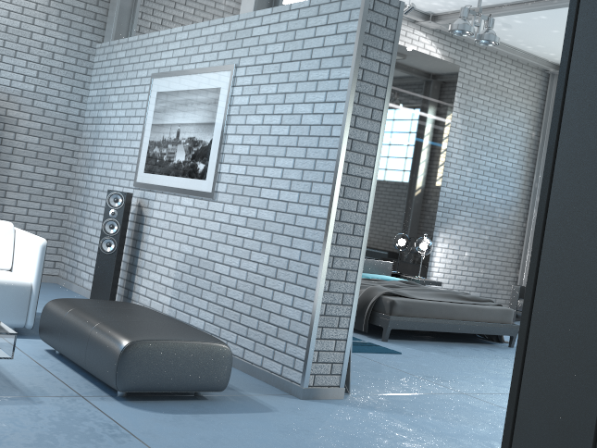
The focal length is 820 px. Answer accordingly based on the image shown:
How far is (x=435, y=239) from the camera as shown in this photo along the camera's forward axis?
11562mm

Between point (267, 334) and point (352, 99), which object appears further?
point (267, 334)

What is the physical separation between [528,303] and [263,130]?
5248mm

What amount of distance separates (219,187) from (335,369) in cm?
175

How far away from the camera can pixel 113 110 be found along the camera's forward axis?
26.3ft

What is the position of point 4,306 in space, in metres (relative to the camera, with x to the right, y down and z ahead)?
(-1.91, 0.54, 5.50)

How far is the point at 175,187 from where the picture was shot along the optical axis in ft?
21.8

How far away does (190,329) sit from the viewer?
475 cm

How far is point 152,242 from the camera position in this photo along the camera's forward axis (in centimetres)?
691

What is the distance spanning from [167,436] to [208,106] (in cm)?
318

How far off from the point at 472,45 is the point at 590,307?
38.3 ft

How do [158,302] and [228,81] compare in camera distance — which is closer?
[228,81]

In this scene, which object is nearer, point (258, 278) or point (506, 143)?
point (258, 278)

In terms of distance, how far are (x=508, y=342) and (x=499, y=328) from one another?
64 cm

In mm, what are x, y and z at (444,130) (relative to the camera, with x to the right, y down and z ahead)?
(2028, -1291, 11254)

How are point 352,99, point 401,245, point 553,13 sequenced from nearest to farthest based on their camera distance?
1. point 352,99
2. point 553,13
3. point 401,245

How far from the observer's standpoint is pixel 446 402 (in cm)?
547

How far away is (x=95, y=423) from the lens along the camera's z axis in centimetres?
384

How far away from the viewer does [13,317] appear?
218 inches

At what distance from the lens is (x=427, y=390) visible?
19.0 feet

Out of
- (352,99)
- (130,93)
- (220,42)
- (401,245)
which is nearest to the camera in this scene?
(352,99)

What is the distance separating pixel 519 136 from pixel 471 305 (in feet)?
15.0

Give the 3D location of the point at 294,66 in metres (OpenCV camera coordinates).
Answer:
(-0.02, -1.05, 5.45)
